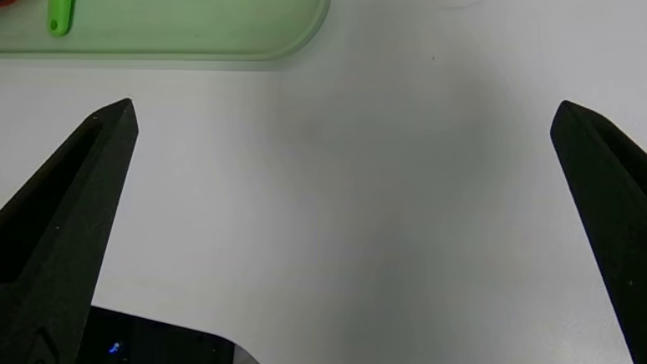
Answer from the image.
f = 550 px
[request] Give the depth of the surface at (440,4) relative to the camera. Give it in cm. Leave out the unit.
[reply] 25.2
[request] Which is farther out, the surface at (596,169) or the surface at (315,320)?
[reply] surface at (315,320)
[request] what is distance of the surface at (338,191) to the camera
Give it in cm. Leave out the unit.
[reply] 26.3
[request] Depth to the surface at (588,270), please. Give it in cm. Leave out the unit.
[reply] 22.9
